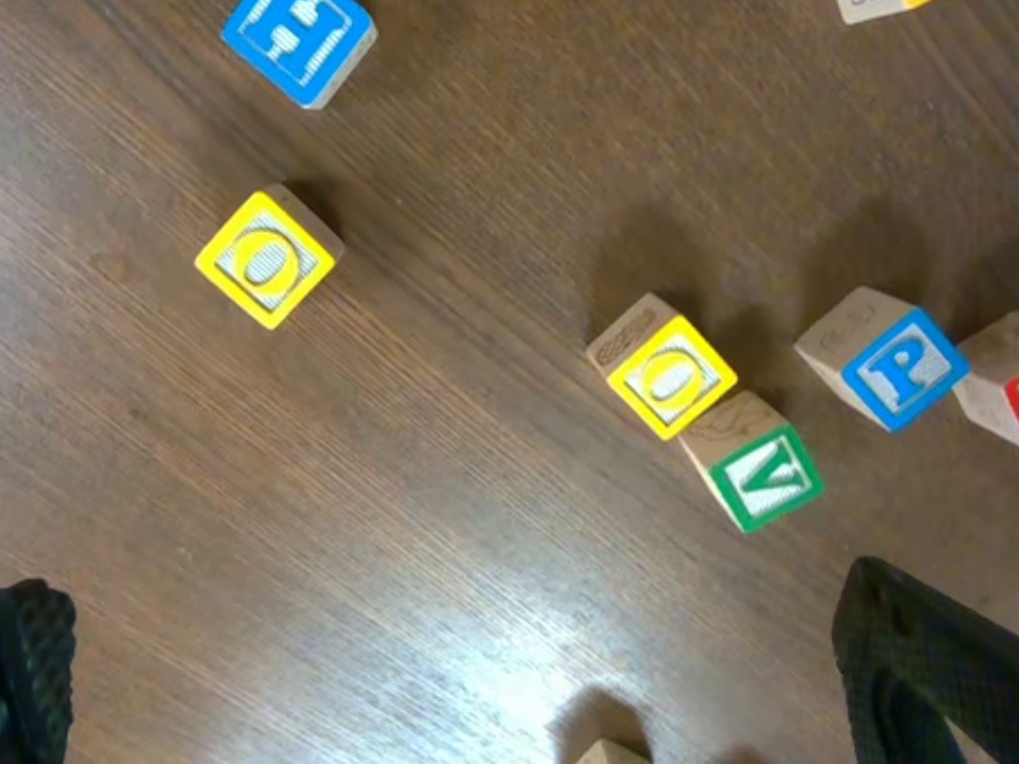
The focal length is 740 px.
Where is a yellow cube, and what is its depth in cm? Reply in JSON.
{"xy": [652, 357], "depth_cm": 22.3}
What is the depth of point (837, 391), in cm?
24.1
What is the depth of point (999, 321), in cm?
25.1
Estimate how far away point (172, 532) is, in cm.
27.5
